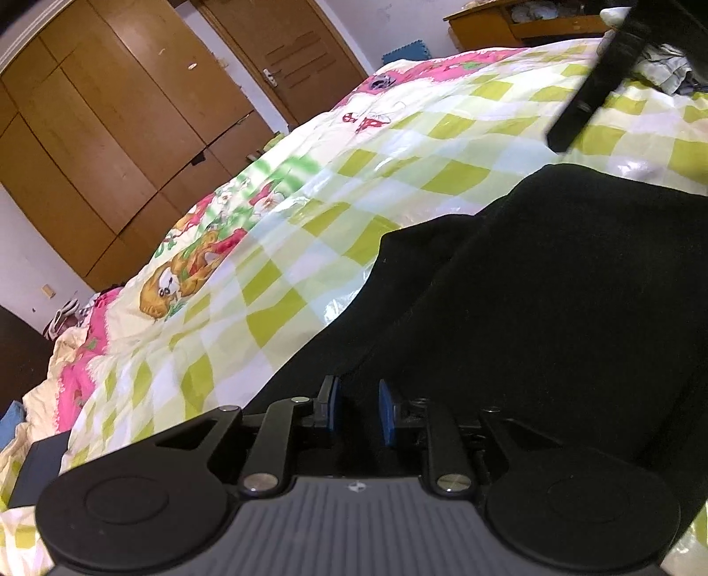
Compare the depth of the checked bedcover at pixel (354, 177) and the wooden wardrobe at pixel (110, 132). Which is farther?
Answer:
the wooden wardrobe
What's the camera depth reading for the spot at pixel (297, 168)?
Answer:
approx. 56.9 centimeters
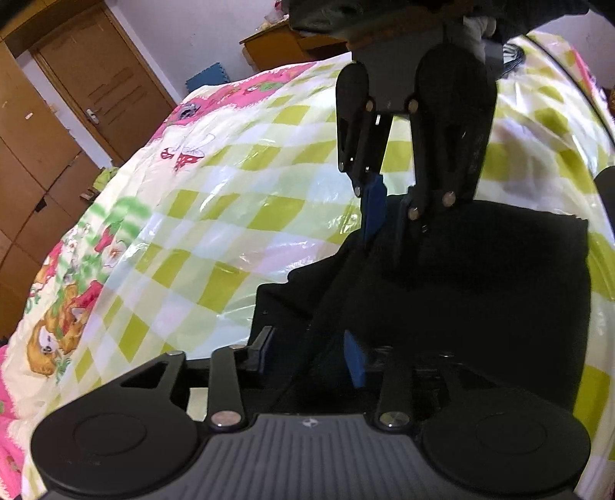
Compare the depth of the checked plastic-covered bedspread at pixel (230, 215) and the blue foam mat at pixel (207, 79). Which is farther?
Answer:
the blue foam mat
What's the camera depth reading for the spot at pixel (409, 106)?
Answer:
approx. 13.1 centimeters
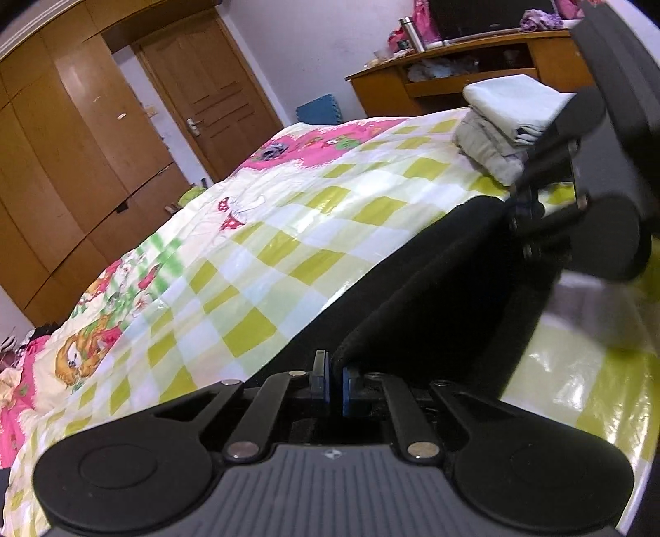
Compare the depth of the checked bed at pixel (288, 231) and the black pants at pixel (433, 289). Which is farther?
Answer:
the checked bed
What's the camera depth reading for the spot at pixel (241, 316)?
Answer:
approx. 34.7 centimeters
